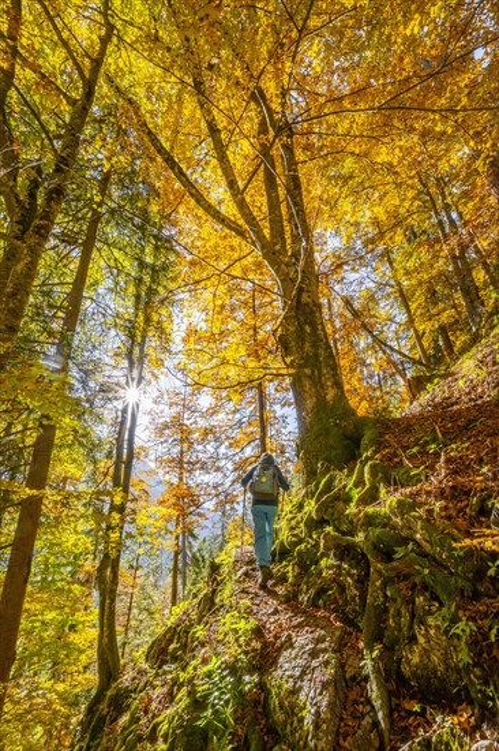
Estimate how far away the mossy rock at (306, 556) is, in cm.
443.0
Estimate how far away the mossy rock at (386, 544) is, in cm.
340.6
